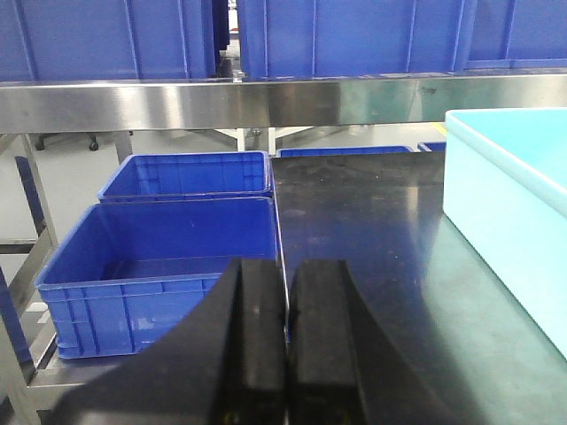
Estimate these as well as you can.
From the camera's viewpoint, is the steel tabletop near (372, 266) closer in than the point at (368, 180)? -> Yes.
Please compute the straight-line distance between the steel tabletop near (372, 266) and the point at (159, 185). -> 1052 mm.
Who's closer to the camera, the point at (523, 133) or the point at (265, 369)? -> The point at (265, 369).
